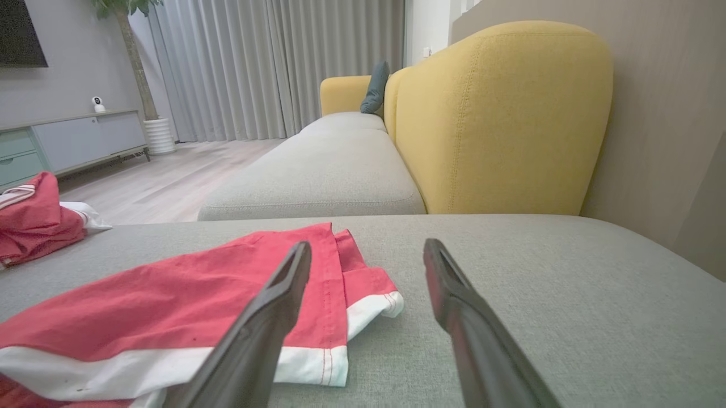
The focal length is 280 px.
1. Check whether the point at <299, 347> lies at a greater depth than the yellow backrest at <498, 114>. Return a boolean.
false
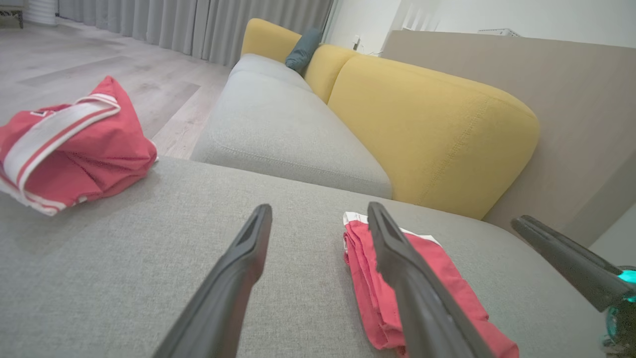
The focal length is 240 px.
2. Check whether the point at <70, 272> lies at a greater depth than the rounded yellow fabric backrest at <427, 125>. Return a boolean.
false
